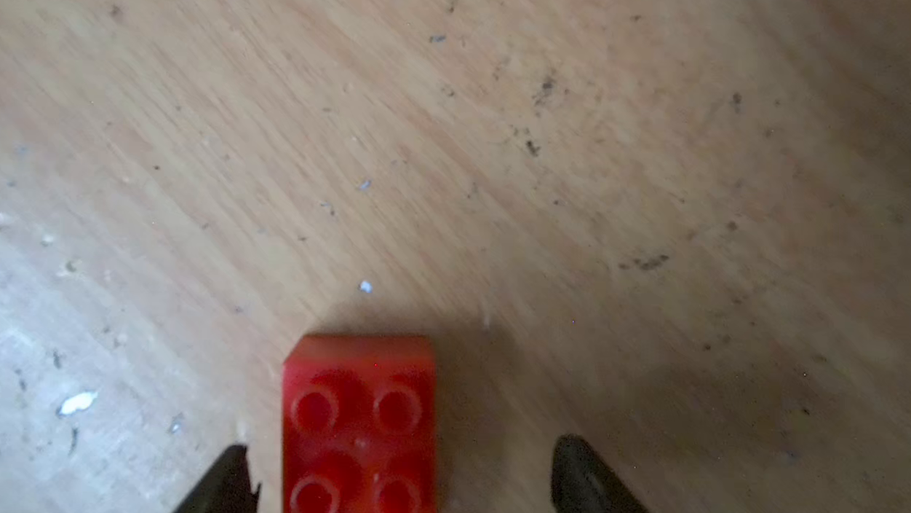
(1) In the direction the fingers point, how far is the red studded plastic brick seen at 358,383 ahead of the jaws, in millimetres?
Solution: approximately 10 mm
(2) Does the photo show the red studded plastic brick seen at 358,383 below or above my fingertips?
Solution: above
